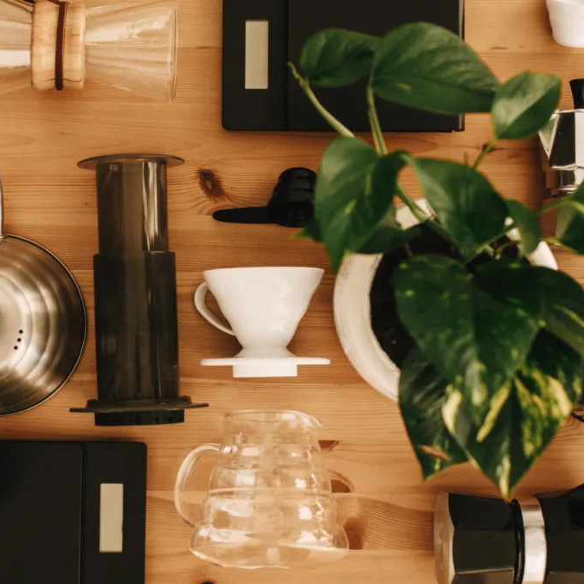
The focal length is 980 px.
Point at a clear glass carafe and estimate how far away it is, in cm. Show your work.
Location: (265, 496)
Opposite edges: (246, 411), (281, 567)
Size in the image = sqrt((281 - 246)^2 + (567 - 411)^2) = 160 px
True size: about 11.9 cm
Distance = focal length * true size / size in the image = 980 * 11.9 / 160 = 72.9 cm
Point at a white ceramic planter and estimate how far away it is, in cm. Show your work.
Location: (362, 311)
Opposite edges: (343, 341), (513, 231)
Size in the image = sqrt((513 - 343)^2 + (341 - 231)^2) = 202 px
True size: about 14.5 cm
Distance = focal length * true size / size in the image = 980 * 14.5 / 202 = 70.3 cm
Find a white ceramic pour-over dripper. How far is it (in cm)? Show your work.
Location: (259, 316)
Opposite edges: (247, 268), (276, 376)
Size in the image = sqrt((276 - 247)^2 + (376 - 268)^2) = 112 px
True size: about 8.4 cm
Distance = focal length * true size / size in the image = 980 * 8.4 / 112 = 73.5 cm
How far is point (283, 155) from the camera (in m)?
0.801
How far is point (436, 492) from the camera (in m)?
0.803
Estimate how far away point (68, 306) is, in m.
0.785
